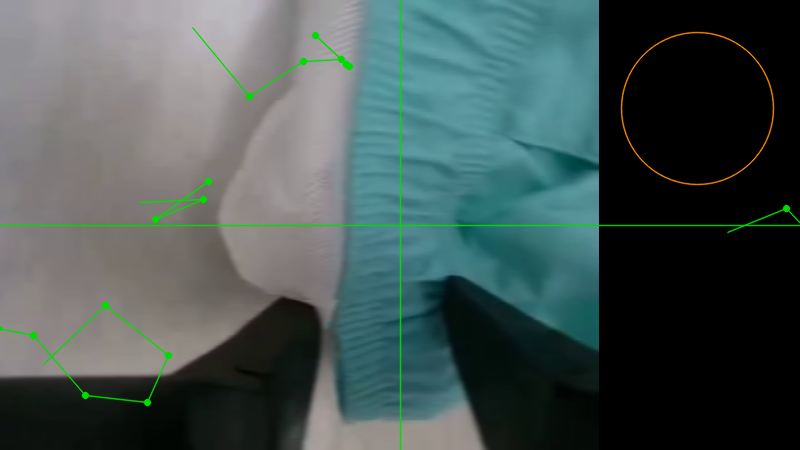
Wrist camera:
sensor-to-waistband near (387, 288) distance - 10.0 centimetres.
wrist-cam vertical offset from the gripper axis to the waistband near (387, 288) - Up: 0.7 centimetres.
